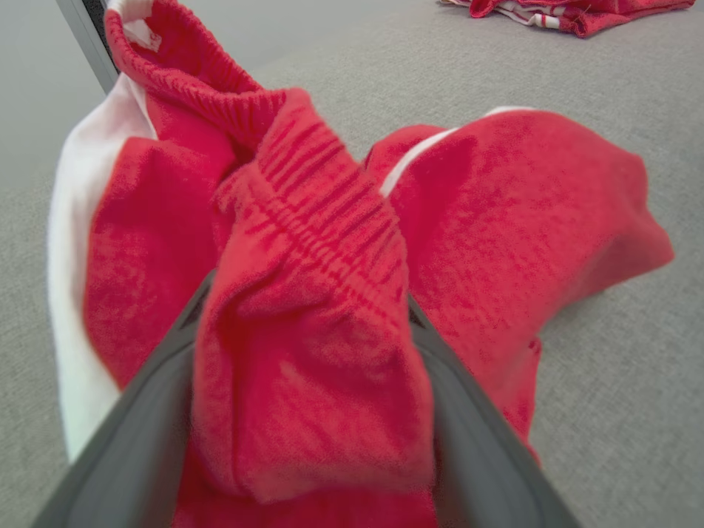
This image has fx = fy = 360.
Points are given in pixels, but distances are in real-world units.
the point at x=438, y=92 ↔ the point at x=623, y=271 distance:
19cm.
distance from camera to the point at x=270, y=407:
8cm.
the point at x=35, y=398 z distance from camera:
14cm.
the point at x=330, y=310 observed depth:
8cm.
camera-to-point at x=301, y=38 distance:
70cm.
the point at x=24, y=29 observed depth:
40cm.
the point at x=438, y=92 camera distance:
26cm.
